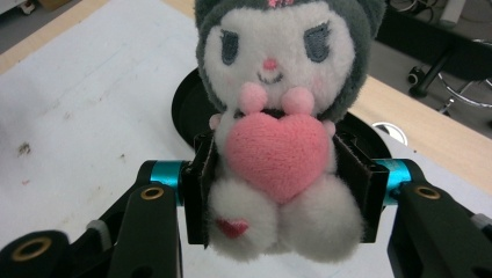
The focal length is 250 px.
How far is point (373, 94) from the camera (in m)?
0.373
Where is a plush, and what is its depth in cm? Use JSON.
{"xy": [282, 49], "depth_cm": 7.6}
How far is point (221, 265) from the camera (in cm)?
27.5
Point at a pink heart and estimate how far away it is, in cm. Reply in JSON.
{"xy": [275, 147], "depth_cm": 7.3}
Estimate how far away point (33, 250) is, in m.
0.052
